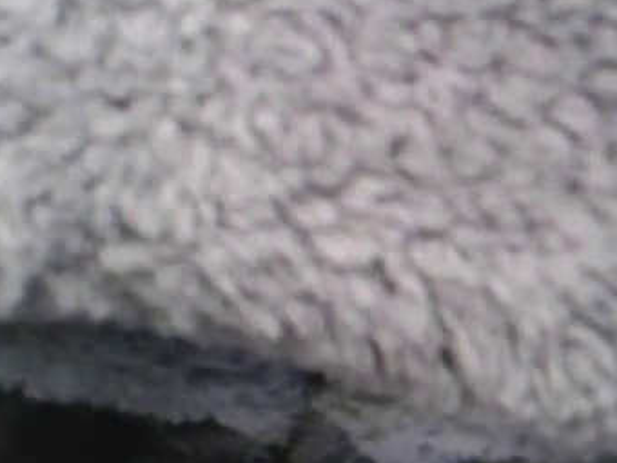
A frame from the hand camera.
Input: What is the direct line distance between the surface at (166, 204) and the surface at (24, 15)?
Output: 1.7 centimeters
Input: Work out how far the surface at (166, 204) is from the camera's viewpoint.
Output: 6.2 centimeters
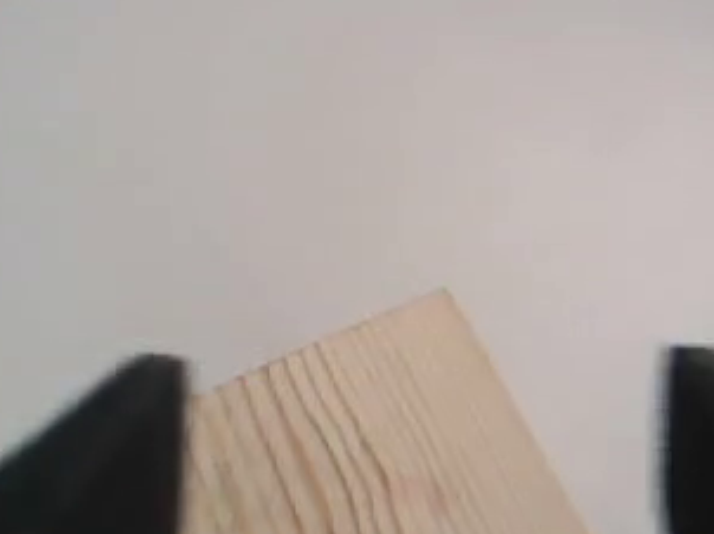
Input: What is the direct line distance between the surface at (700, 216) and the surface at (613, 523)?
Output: 9.1 centimeters
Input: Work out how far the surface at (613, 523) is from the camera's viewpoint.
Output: 28.4 centimeters
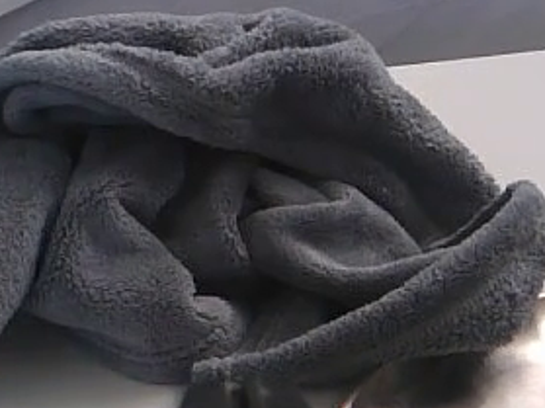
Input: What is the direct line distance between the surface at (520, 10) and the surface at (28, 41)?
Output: 89.6 centimeters
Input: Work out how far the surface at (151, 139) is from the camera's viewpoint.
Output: 43.9 centimeters
